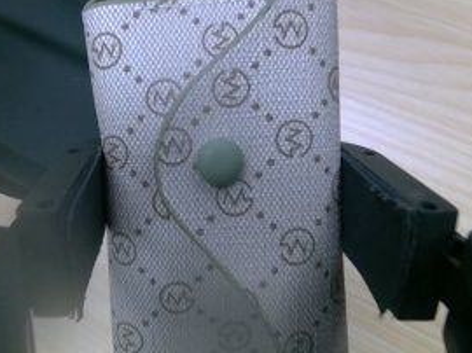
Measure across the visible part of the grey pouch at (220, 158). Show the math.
Real span ≈ 5.2 cm
Edge pixels: (106, 162), (339, 154)
Span in the image = √((339 − 106)² + (162 − 154)²) = 233 px
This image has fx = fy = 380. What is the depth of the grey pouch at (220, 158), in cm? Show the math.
Distance from the camera = focal length × real span ÷ span in the image = 380 × 5.2 ÷ 233 = 8.5 cm
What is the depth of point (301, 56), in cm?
7.8
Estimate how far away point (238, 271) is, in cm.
8.4
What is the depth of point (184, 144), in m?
0.08
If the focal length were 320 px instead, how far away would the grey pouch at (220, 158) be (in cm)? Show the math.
Distance from the camera = focal length × real span ÷ span in the image = 320 × 5.2 ÷ 233 = 7.1 cm
